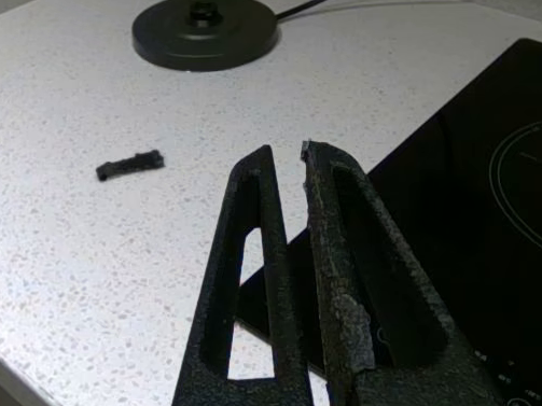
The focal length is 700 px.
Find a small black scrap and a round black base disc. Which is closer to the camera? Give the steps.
Small black scrap: at (140, 163), depth ≈ 52.1 cm
Round black base disc: at (203, 33), depth ≈ 65.6 cm
Comparison: 52.1 < 65.6
Closer to the camera: small black scrap
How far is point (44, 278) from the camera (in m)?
0.435
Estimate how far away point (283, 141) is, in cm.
54.1
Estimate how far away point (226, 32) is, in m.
0.653
